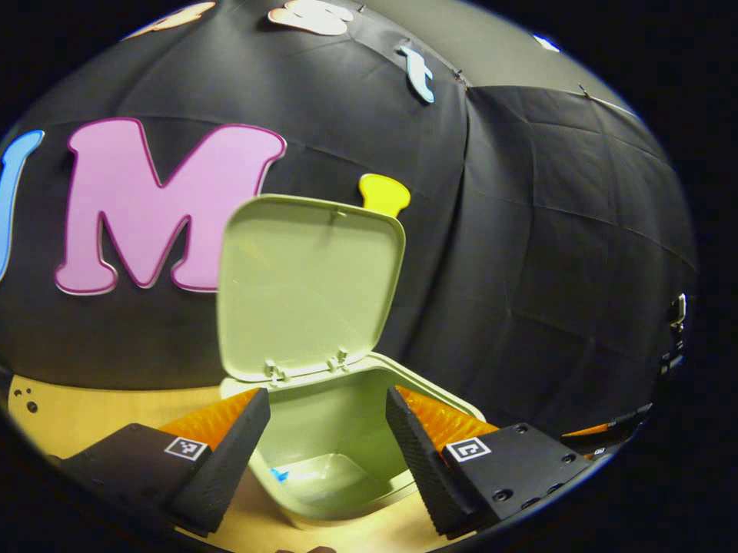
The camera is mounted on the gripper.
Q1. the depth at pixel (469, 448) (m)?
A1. 0.066 m.

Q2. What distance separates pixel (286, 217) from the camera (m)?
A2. 0.187 m.

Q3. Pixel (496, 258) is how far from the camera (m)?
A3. 0.564 m.

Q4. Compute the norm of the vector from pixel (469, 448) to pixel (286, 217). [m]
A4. 0.207 m.

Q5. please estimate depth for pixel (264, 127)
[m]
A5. 0.302 m.

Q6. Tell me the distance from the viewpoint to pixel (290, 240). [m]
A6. 0.196 m.

